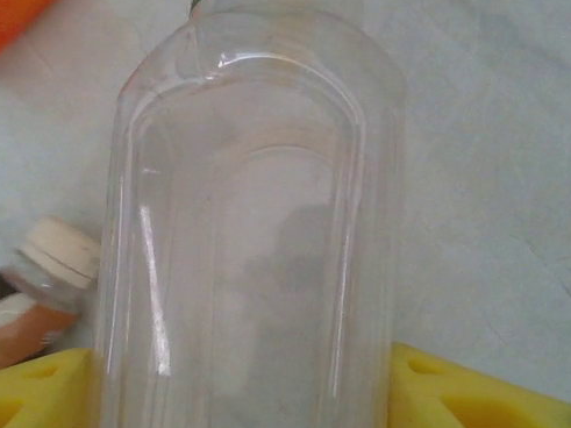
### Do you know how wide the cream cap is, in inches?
I'd say 0.8 inches.

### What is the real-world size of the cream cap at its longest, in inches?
About 1.2 inches.

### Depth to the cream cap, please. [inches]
It's 7.0 inches away.

